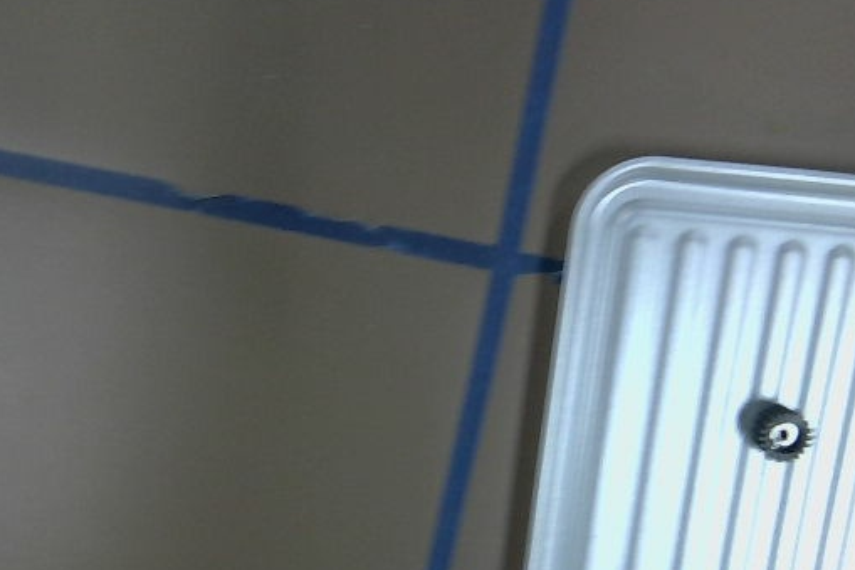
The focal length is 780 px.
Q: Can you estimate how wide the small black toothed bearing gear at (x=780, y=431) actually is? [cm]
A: 2.3 centimeters
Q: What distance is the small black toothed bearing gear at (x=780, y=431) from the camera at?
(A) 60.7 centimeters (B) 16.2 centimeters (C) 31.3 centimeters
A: (C)
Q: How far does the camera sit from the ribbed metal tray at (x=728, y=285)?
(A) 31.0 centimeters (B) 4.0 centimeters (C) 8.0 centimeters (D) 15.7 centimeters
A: (A)
